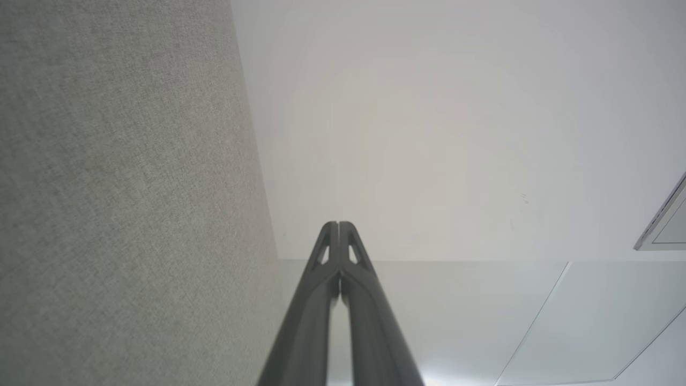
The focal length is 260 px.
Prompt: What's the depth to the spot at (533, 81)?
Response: 42.6 centimetres

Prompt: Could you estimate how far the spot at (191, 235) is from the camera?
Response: 21.4 centimetres

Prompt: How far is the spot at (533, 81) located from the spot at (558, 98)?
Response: 5.6 centimetres

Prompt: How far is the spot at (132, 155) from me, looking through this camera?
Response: 15.7 centimetres

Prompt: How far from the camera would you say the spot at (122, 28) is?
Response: 15.0 centimetres

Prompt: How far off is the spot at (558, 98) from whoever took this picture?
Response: 43.3 centimetres

